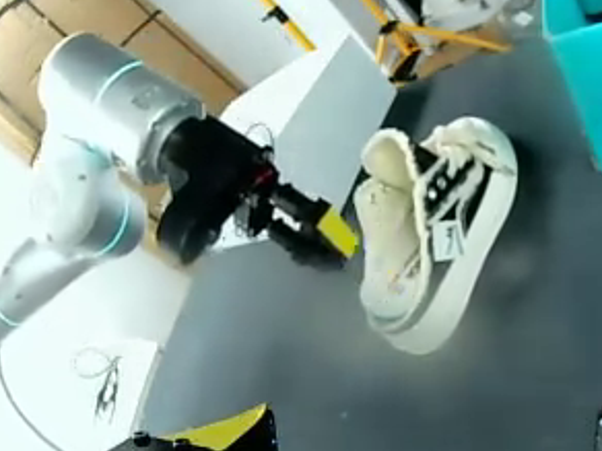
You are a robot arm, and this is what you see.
| 3D dist the surface at (291, 202) to the surface at (512, 351) | 21.8 cm |
| the surface at (450, 330) observed depth | 35.5 cm |
| the surface at (310, 437) depth value | 41.4 cm |
